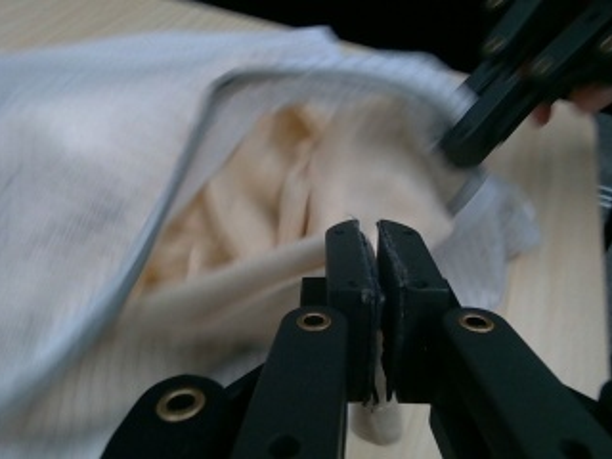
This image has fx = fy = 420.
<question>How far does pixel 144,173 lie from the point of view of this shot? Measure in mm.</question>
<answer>239 mm</answer>
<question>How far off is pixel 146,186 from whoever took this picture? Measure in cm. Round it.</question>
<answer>23 cm</answer>
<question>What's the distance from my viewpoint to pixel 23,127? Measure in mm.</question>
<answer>254 mm</answer>
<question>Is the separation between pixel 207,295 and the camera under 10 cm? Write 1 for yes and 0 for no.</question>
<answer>0</answer>
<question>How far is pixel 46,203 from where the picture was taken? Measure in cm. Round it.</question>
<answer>23 cm</answer>
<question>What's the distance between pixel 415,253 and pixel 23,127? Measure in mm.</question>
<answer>260 mm</answer>
